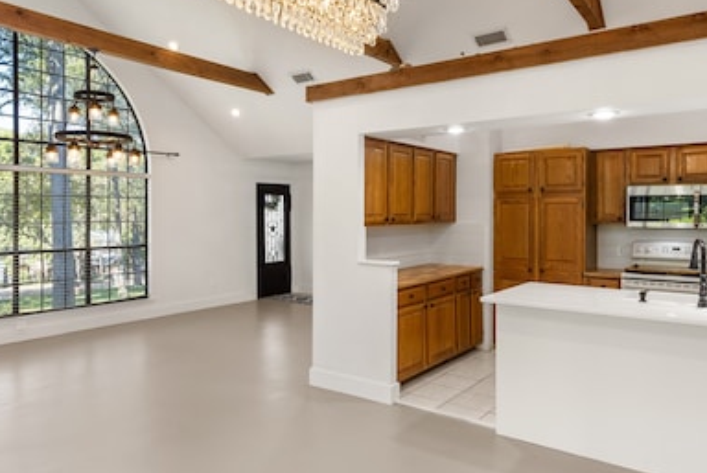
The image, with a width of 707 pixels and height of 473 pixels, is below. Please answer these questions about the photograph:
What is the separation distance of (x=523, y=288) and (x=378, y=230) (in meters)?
1.78

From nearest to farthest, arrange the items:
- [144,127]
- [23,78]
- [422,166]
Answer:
[422,166] → [23,78] → [144,127]

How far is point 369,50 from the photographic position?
5.48 meters

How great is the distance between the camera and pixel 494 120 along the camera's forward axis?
3857 mm

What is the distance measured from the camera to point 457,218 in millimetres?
6371

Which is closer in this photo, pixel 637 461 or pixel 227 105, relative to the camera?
pixel 637 461

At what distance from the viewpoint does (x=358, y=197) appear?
4553 mm

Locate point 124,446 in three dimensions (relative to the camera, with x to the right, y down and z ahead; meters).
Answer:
(-1.51, 1.38, 3.47)

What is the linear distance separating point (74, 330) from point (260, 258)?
3.60 meters

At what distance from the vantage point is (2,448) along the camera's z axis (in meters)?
3.41

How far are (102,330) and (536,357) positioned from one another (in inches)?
225

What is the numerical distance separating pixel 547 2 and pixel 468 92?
1628 millimetres

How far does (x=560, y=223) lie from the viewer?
6016mm

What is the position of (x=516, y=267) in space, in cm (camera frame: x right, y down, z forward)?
(182, 36, 622)

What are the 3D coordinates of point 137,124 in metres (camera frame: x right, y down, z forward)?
(-3.18, -1.64, 7.88)

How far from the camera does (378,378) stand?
4.45 metres

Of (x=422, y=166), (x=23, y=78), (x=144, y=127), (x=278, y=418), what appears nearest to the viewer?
(x=278, y=418)

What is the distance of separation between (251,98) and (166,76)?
56.2 inches

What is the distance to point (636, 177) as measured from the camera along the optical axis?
5933mm

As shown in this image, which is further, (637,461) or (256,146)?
(256,146)

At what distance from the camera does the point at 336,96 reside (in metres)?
4.57

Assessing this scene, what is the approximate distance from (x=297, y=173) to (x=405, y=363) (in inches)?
256

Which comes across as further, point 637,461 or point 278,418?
point 278,418
